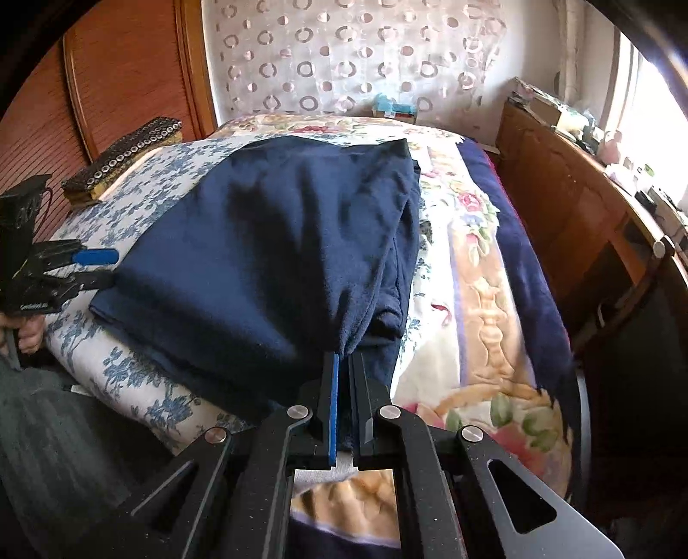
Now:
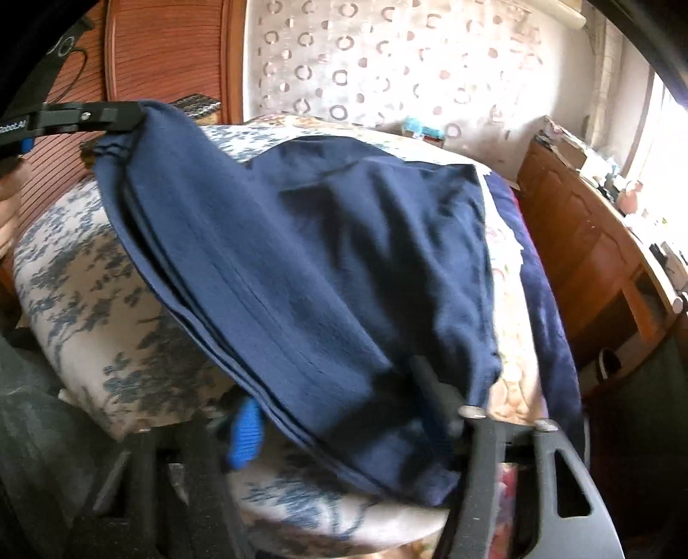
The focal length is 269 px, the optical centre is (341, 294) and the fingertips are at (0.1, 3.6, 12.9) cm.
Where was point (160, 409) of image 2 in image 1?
[142, 381]
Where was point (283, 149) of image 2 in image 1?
[233, 158]
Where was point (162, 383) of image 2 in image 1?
[143, 363]
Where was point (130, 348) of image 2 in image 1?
[120, 343]
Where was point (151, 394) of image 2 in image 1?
[136, 372]
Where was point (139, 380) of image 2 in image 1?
[128, 364]
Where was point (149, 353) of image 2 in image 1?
[133, 344]
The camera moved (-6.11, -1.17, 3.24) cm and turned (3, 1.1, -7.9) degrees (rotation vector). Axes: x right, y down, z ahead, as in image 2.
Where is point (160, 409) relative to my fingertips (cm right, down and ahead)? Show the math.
Match in image 1: (142, 381)
Lens distortion: too large to triangulate
Depth ≈ 11.7 cm
Right of the camera ≈ -10.4 cm
Down from the camera ≈ 6.6 cm
Offset = (right, down, depth) − fingertips = (-10.4, 6.6, 11.7) − (0.1, 3.6, 12.9) = (-10.5, 3.0, -1.2) cm
Would the fingertips close on that exact spot? no
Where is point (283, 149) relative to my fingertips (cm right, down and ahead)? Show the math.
Match in image 1: (233, 158)
Lens distortion: too large to triangulate
Depth ≈ 24.7 cm
Right of the camera ≈ -6.2 cm
Down from the camera ≈ -15.2 cm
Offset = (right, down, depth) − fingertips = (-6.2, -15.2, 24.7) − (0.1, 3.6, 12.9) = (-6.3, -18.8, 11.8) cm
Would the fingertips close on that exact spot? no
